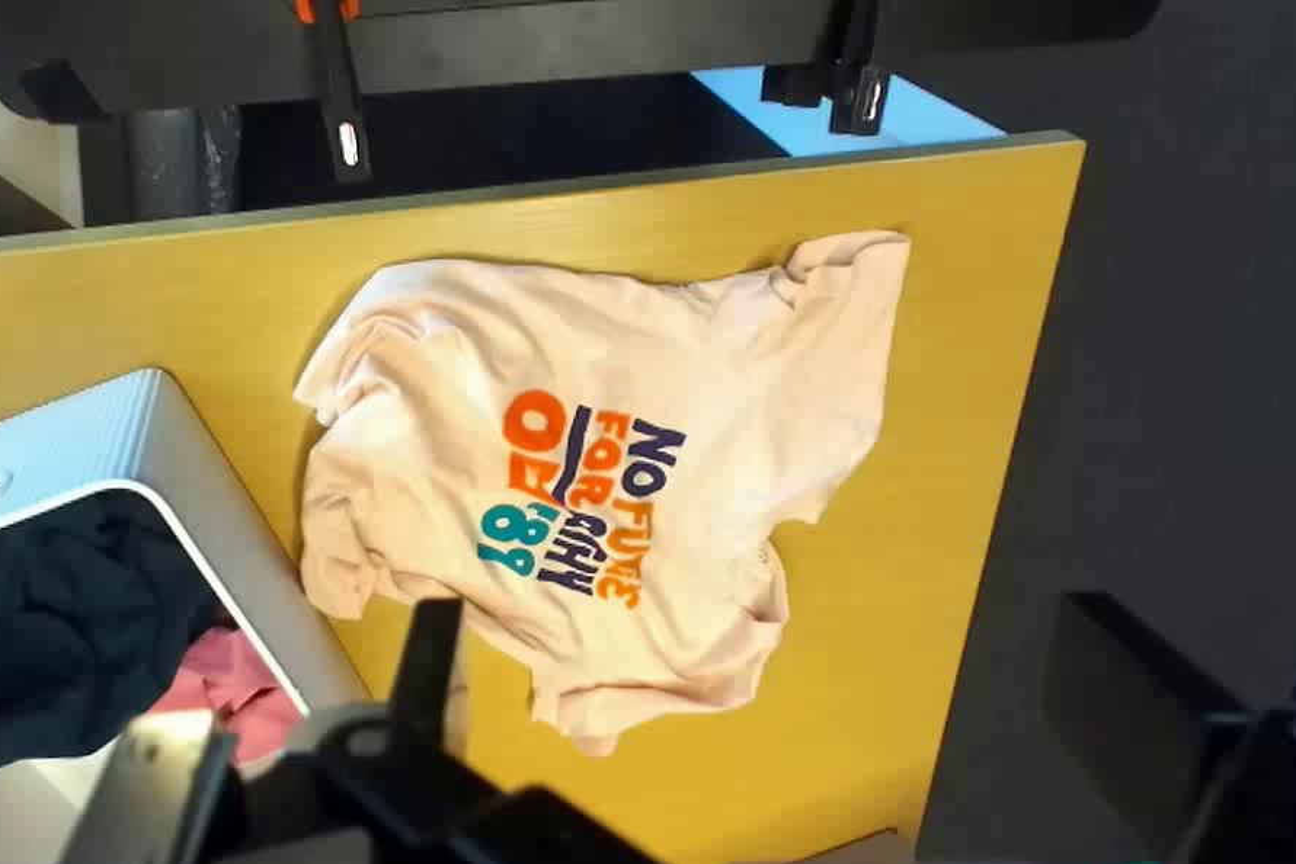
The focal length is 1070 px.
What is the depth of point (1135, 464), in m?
2.026
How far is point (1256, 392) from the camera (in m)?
1.980
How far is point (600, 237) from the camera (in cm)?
70.2
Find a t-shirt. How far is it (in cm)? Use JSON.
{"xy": [588, 424], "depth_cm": 77.1}
